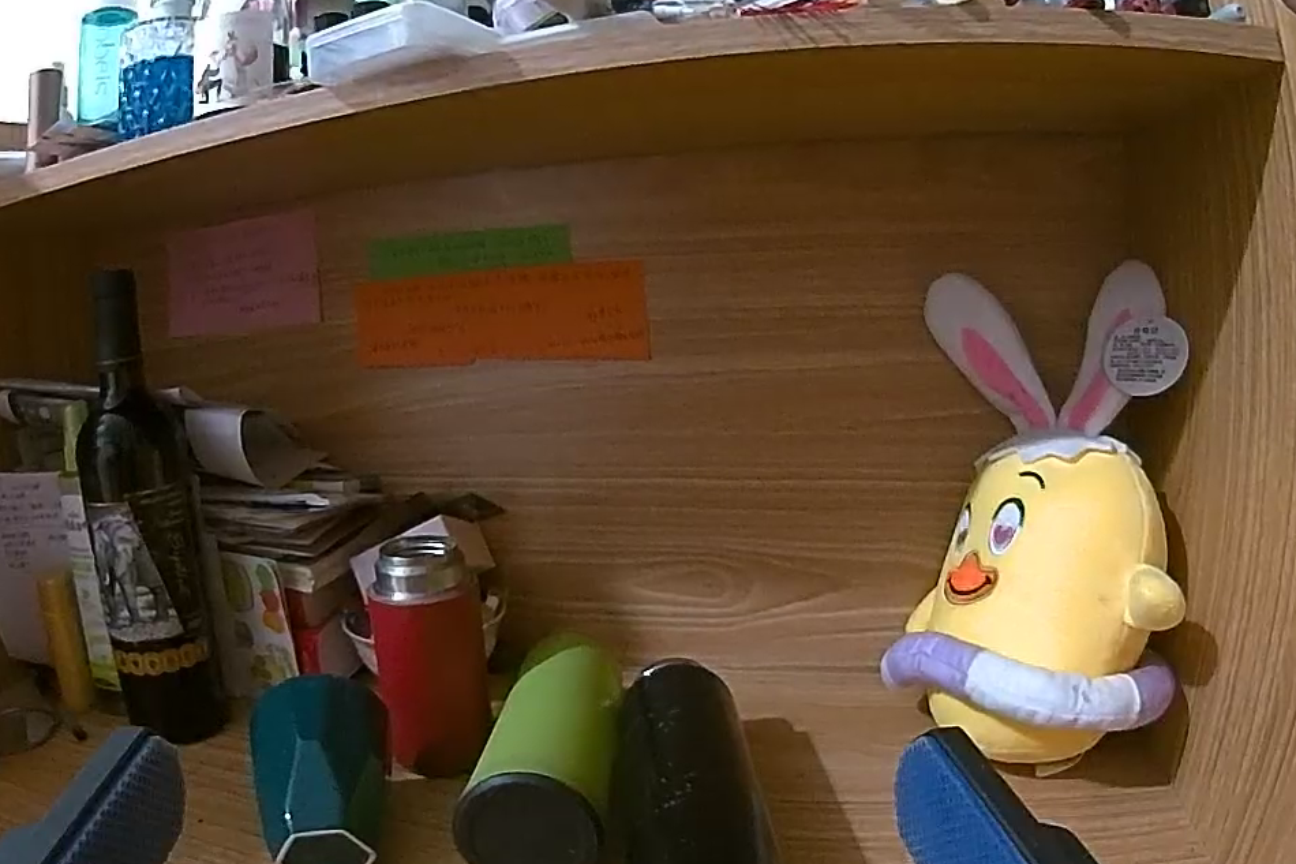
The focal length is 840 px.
Which side of the photo, bottom or top, should a crop start from so that the red flask disappears before the black cup seen at (699, 830)?
(1) bottom (2) top
Answer:
2
If a finger tracing straight across the picture must touch the red flask before the black cup seen at (699, 830), does it start from the right or left?
(1) left (2) right
Answer:
1
In which direction, right or left, would the red flask travel across the frame if it were taken away from the middle?
(1) left (2) right
Answer:
1
If a flash went off at the camera, which object would its light reach first, the red flask or the black cup seen at (699, 830)?
(1) the red flask (2) the black cup
Answer:
2
If the lens is focused on the black cup seen at (699, 830), should I tell the photographer to turn the focus nearer or farther to sharpen the red flask?
(1) nearer (2) farther
Answer:
2
With the camera looking straight north, which compass direction, east or west, leads from the green cup seen at (542, 775) toward the dark teal faceted cup seen at (319, 775)?
(1) west (2) east
Answer:
1
